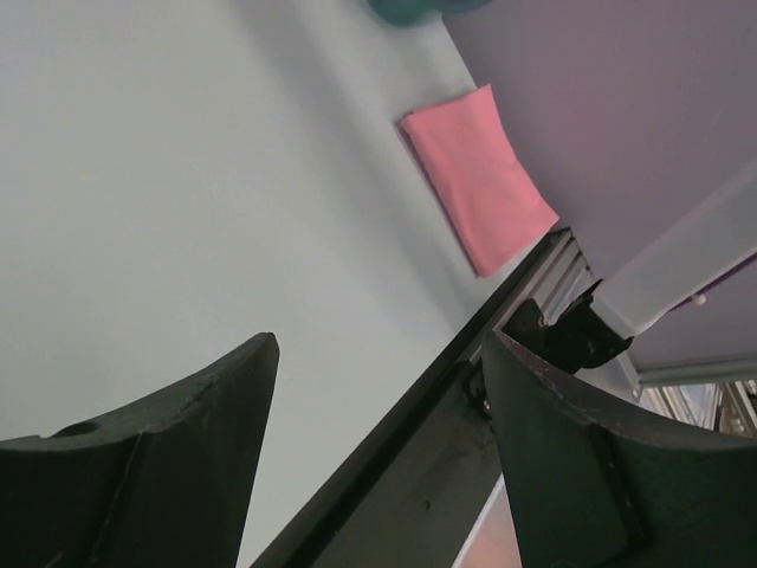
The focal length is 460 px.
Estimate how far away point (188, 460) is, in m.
0.09
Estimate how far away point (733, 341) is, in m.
0.71
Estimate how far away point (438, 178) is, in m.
0.57
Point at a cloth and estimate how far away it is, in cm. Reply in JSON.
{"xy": [498, 212], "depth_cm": 60.6}
